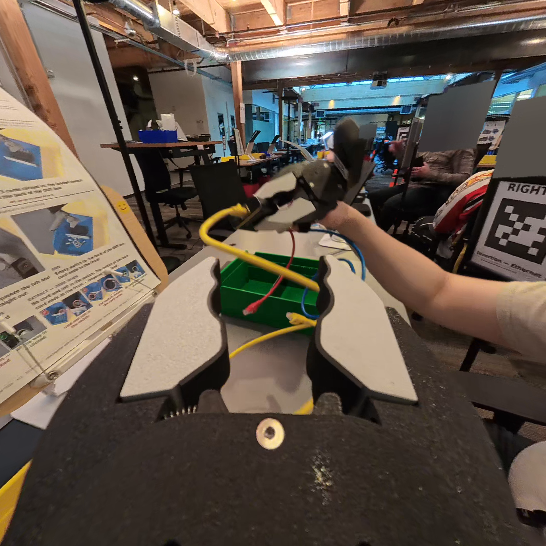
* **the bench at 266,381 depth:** 44.4 centimeters
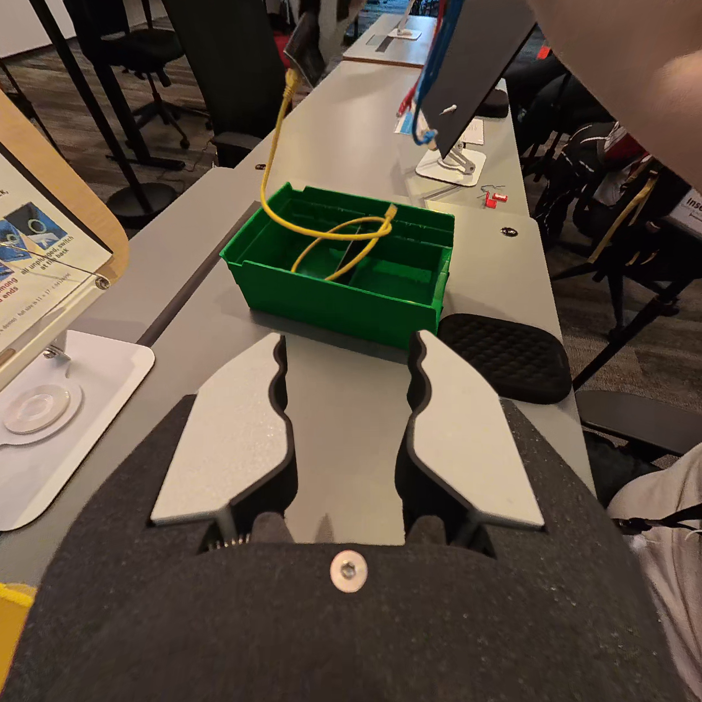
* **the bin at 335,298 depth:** 39.3 centimeters
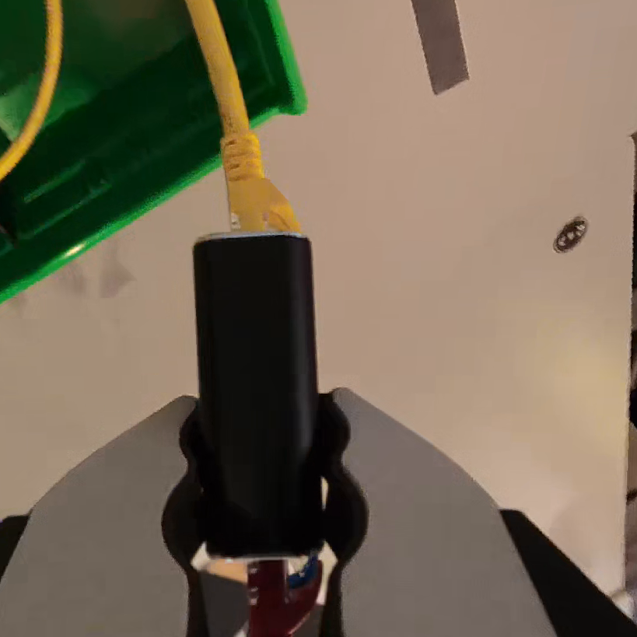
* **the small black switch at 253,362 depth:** 11.1 centimeters
